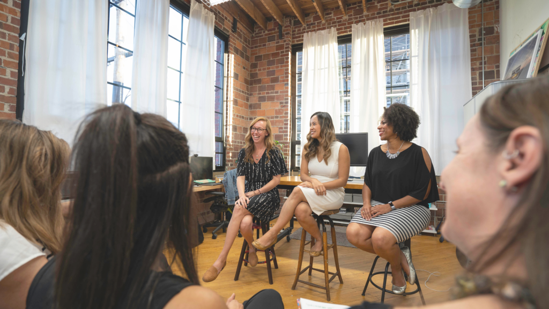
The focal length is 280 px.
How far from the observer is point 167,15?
3641 mm

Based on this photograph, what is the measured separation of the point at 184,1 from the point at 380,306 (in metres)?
4.63

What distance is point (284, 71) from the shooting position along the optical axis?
5227 mm

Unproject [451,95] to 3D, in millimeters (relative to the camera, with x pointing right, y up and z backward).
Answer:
(2591, 861, -4066)

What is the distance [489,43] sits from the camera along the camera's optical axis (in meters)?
3.98

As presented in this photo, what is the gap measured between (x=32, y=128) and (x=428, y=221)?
2358 millimetres

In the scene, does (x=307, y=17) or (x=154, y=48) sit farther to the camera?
(x=307, y=17)

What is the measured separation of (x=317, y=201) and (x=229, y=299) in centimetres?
135

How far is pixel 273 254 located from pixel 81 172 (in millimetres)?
2297

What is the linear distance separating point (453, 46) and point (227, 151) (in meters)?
3.88

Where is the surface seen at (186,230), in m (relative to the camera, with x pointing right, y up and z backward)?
(-0.21, -0.18, -0.66)

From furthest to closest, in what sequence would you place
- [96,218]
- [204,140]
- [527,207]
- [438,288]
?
[204,140] → [438,288] → [96,218] → [527,207]

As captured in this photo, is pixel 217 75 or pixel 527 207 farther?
pixel 217 75

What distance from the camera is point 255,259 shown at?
253cm

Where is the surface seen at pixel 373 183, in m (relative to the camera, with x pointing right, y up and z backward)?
(0.80, -0.23, -2.23)

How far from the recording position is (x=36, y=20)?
7.71ft

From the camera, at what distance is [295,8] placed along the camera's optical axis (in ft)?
15.3

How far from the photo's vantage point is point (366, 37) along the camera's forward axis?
4.61 meters

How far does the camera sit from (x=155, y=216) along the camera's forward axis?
570mm

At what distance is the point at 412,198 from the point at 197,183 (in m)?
2.65

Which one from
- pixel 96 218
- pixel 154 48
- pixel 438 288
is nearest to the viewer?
pixel 96 218

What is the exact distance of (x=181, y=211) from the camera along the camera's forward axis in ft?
2.05
